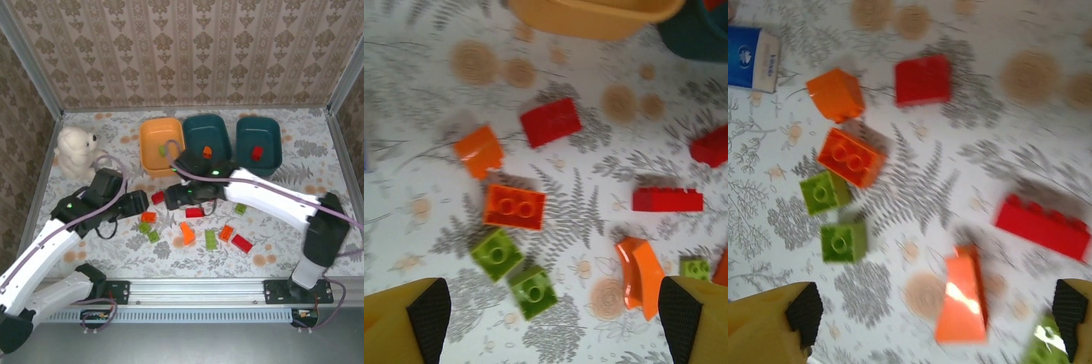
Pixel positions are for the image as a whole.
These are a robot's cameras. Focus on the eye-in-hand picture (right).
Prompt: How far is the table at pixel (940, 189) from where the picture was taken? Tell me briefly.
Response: The distance between the lens and the table at pixel (940, 189) is 24.2 cm.

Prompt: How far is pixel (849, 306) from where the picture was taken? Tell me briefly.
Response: The distance between the lens and pixel (849, 306) is 27.7 cm.

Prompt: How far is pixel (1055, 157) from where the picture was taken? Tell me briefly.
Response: The distance between the lens and pixel (1055, 157) is 21.1 cm.

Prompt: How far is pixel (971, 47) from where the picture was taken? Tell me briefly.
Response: The distance between the lens and pixel (971, 47) is 22.8 cm.

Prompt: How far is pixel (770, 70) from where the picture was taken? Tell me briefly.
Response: The distance between the lens and pixel (770, 70) is 28.1 cm.

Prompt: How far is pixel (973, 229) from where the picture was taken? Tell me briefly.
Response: The distance between the lens and pixel (973, 229) is 23.4 cm.

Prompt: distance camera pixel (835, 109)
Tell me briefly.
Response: From the viewpoint of this photo, pixel (835, 109) is 24.9 cm away.

